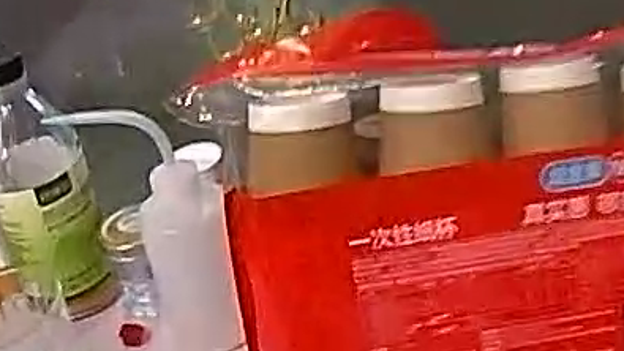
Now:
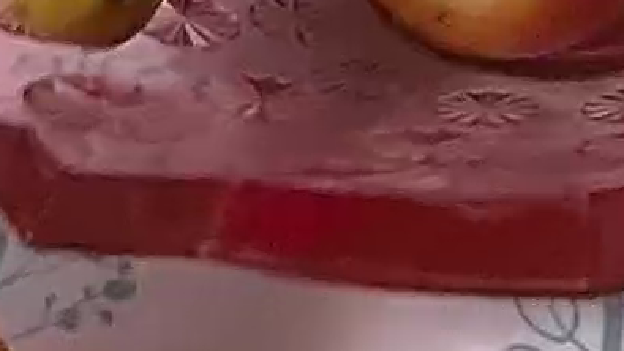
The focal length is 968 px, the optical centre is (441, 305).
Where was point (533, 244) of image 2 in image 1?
out of view
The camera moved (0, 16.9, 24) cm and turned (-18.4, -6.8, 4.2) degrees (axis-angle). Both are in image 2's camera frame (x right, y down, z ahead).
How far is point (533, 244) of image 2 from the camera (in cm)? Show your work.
In image 1: out of view, so can't triangulate
Estimated depth ≈ 7.5 cm
